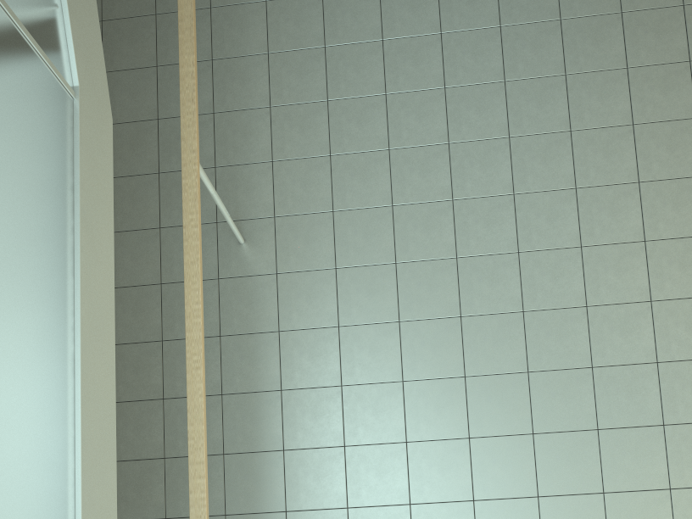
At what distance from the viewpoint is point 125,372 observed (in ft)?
12.9

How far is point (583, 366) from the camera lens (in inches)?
144

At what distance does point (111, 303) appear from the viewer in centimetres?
252

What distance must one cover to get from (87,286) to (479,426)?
81.8 inches

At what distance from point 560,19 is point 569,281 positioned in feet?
4.85

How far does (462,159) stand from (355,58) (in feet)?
2.80

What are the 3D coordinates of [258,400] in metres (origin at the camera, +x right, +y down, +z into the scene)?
(-0.47, 0.73, 3.79)

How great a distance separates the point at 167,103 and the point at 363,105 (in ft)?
3.66

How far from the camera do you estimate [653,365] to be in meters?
3.63

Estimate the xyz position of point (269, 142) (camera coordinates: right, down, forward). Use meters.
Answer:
(-0.42, -0.61, 4.37)

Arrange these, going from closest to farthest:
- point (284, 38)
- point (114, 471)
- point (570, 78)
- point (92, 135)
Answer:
point (114, 471) → point (92, 135) → point (570, 78) → point (284, 38)

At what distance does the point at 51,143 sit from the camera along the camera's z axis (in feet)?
7.69

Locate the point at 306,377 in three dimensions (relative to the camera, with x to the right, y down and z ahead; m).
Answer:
(-0.21, 0.61, 3.81)

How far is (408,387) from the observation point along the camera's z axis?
12.2ft

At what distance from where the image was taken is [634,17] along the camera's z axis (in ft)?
14.4

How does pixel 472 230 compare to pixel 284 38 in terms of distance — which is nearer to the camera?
pixel 472 230

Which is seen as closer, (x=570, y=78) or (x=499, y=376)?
(x=499, y=376)

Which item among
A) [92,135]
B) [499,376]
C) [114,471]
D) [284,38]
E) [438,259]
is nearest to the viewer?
[114,471]

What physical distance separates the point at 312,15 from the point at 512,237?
1726mm

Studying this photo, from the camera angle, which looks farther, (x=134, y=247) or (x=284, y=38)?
(x=284, y=38)

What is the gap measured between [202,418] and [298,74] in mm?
2292

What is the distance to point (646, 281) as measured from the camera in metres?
3.80

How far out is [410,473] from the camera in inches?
140
